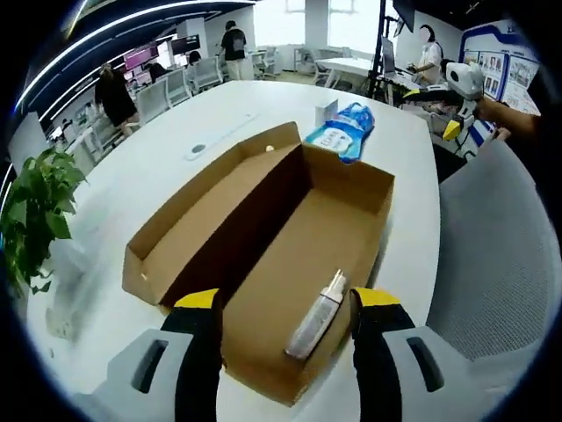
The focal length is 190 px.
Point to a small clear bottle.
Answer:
[319, 316]

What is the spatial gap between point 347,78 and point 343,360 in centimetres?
284.1

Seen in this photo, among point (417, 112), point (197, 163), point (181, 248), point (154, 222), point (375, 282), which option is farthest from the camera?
point (417, 112)

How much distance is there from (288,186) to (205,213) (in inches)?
5.11

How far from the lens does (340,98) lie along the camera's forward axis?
65.4cm

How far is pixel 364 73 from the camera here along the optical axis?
1.527 metres

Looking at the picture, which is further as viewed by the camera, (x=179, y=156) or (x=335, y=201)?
(x=179, y=156)

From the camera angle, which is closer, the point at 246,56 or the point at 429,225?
the point at 429,225

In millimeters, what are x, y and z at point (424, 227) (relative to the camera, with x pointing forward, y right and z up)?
(273, 252, -34)

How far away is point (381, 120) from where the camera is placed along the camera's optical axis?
534 millimetres

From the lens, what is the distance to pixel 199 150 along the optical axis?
0.433 m

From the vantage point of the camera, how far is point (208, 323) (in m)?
0.069

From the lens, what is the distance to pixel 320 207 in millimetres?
305

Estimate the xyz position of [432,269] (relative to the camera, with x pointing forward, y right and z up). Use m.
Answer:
(0.223, 0.237, -0.099)

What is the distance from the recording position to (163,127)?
0.584 metres

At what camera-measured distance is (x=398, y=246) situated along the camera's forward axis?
0.837ft

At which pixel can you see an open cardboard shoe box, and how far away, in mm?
(348, 220), 286 mm

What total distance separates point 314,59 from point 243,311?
8.834 feet

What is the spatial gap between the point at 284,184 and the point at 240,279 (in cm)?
15.0
